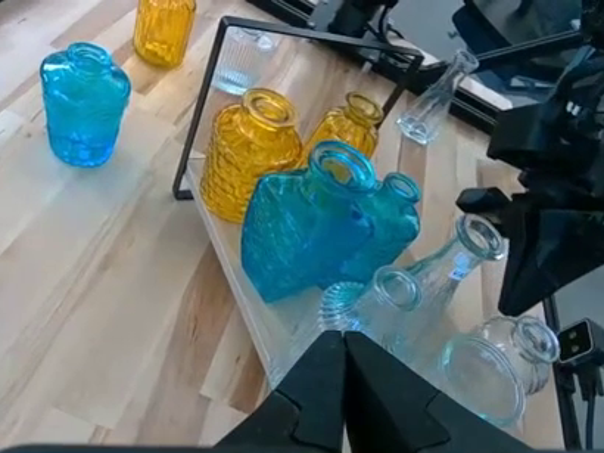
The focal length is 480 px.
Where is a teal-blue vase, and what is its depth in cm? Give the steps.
Position in the image: (86, 83)
Opposite edges: (80, 44), (96, 165)
Size in the image = √((96 − 80)² + (165 − 44)²) = 122 px
Real size ≈ 10.1 cm
Distance from the camera = focal length × real size / size in the image = 480 × 10.1 / 122 = 39.7 cm
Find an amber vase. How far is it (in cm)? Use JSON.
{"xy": [257, 146], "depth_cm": 35.7}
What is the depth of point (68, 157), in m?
0.425
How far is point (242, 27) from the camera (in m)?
0.341
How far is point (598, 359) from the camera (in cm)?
50.8
